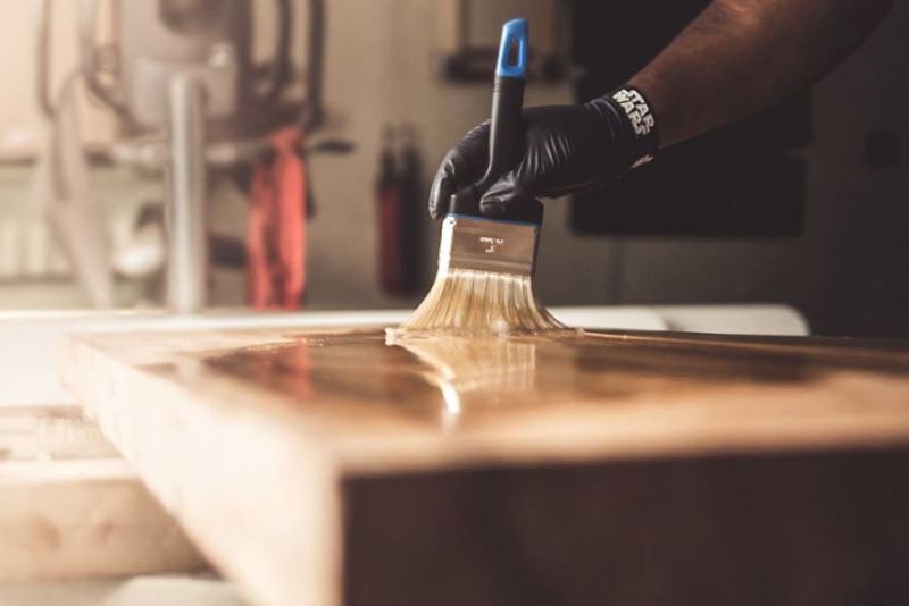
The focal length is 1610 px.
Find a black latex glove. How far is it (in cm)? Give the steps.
Position in the image: (550, 154)
Edge pixels: (430, 193), (652, 125)
Size in pixels = √((652 - 430)² + (193 - 125)²) = 232 px
Real size ≈ 19.4 cm
Distance from the camera = focal length × real size / size in pixels = 1610 × 19.4 / 232 = 134.6 cm
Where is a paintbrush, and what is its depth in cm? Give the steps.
Position in the image: (490, 242)
Edge pixels: (474, 333), (522, 19)
Size in pixels = √((522 - 474)² + (333 - 19)²) = 318 px
Real size ≈ 24.5 cm
Distance from the camera = focal length × real size / size in pixels = 1610 × 24.5 / 318 = 124.0 cm
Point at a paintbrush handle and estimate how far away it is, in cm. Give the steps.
Position in the image: (505, 126)
Edge pixels: (498, 217), (518, 19)
Size in pixels = √((518 - 498)² + (217 - 19)²) = 199 px
Real size ≈ 15.6 cm
Distance from the camera = focal length × real size / size in pixels = 1610 × 15.6 / 199 = 126.2 cm
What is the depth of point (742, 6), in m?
1.470
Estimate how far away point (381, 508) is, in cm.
73.6
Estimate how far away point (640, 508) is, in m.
0.761
